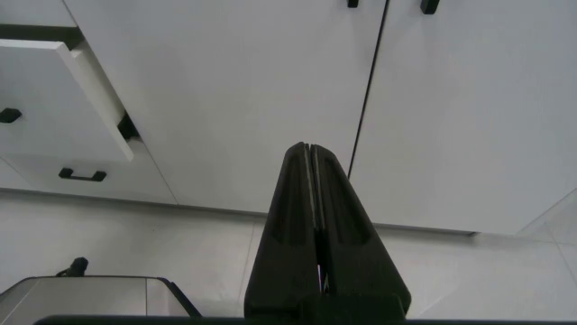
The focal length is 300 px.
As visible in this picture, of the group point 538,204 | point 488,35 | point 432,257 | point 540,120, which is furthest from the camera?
point 432,257

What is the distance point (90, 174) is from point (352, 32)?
64.8 cm

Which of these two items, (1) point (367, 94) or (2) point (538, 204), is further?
(2) point (538, 204)

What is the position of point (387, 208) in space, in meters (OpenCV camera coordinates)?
(0.218, 0.100, 0.637)

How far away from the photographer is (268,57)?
396mm

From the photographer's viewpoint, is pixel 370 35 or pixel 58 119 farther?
pixel 58 119

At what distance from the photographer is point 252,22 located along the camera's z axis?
1.182 feet

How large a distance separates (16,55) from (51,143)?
0.639 feet

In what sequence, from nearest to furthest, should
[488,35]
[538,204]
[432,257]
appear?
1. [488,35]
2. [538,204]
3. [432,257]

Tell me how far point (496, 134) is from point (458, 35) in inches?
7.39

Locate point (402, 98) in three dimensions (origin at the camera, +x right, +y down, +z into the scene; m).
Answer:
(0.167, -0.092, 0.423)

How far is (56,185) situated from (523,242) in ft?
3.850

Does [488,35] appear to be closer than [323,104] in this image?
Yes

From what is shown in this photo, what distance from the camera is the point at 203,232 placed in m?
0.777

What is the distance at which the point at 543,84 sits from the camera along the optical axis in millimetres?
373

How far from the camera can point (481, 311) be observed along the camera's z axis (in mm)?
629

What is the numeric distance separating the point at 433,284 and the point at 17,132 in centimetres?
89.8

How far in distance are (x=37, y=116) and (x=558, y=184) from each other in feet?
2.965

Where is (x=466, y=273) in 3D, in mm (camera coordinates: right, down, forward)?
(419, 259, 680)

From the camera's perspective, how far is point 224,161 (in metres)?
0.587

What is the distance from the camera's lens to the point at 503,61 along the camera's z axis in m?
0.357

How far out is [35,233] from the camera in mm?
786

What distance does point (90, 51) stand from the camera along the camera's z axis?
1.429 ft
